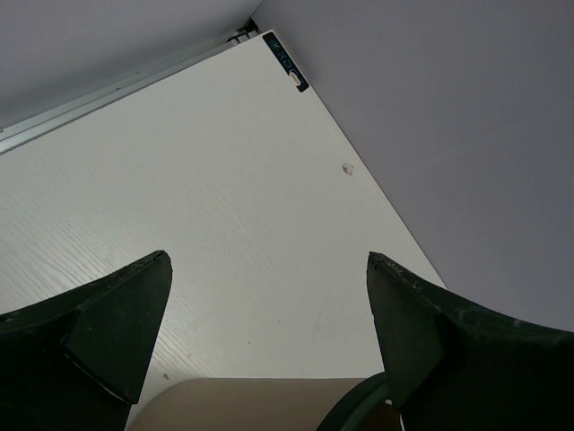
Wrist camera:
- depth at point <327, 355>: 48.3 cm
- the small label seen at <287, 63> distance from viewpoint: 59.9 cm
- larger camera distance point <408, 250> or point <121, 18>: point <408, 250>
